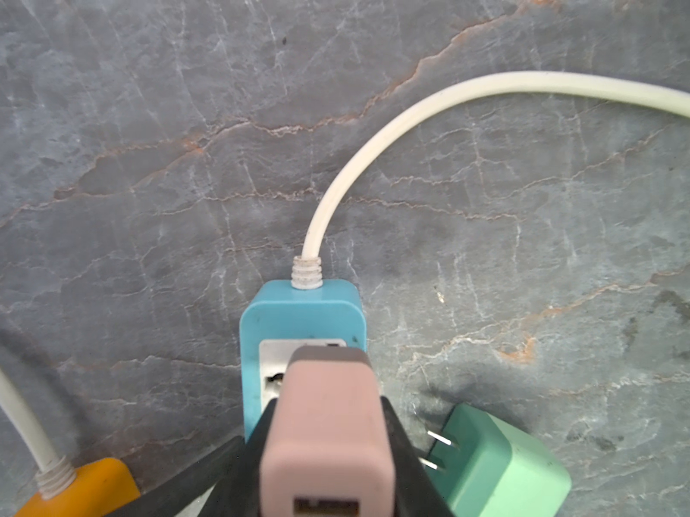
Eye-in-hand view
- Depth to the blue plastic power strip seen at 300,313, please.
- about 11.0 cm
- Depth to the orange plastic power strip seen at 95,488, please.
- about 13.4 cm
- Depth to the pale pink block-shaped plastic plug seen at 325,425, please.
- about 6.0 cm
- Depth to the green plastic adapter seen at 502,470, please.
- about 13.0 cm
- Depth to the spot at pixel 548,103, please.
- about 13.4 cm
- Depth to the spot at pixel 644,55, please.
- about 13.3 cm
